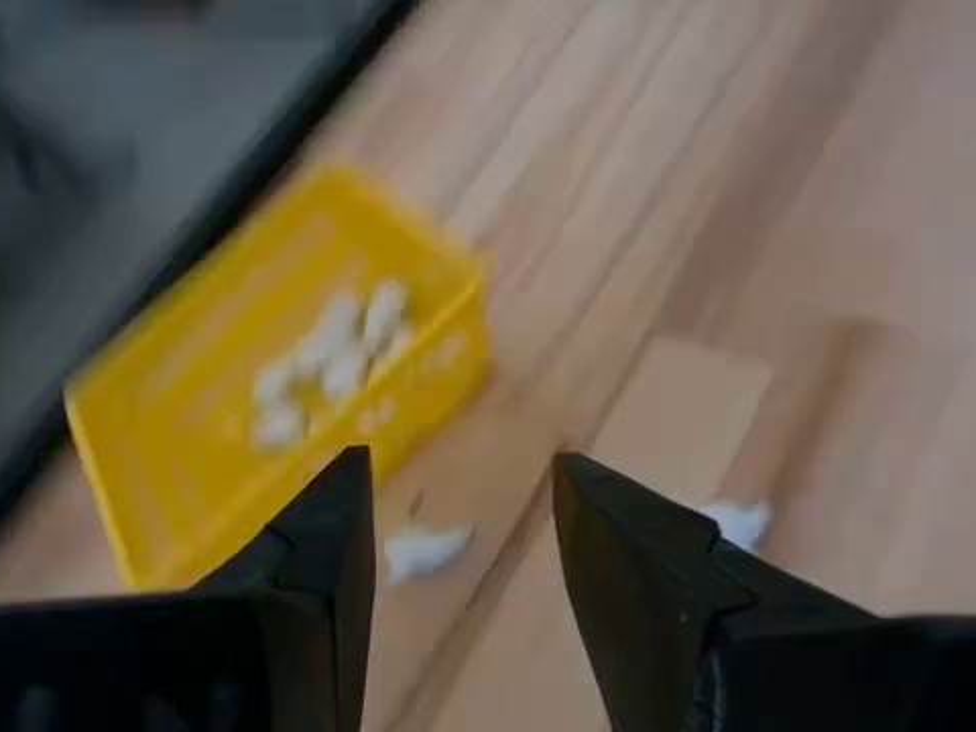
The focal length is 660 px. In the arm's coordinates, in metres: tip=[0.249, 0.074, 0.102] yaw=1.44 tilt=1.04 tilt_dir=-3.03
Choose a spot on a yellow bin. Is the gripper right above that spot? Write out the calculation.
Yellow bin: at (192, 491)
Where the gripper would land: (613, 647)
Offset right in the picture ≈ -0.155 m
Offset up in the picture ≈ 0.070 m
Picture right, in the arm's axes = (cos(yaw), sin(yaw)) = (cos(1.44), sin(1.44)) = (0.130, 0.991)
Picture up, in the arm's axes = (-sin(yaw), cos(yaw)) = (-0.991, 0.130)
Move = offset right · picture right + offset up · picture up = -0.155 · (0.130, 0.991) + 0.070 · (-0.991, 0.130) = (-0.090, -0.145) m
Target = tip + move = (0.249, 0.074) + (-0.090, -0.145) = (0.159, -0.071) m
Length of the move = √((-0.090)² + (-0.145)²) = 0.171 m
Lined up (within 0.02 m)? 0.171 ≥ 0.02, so no
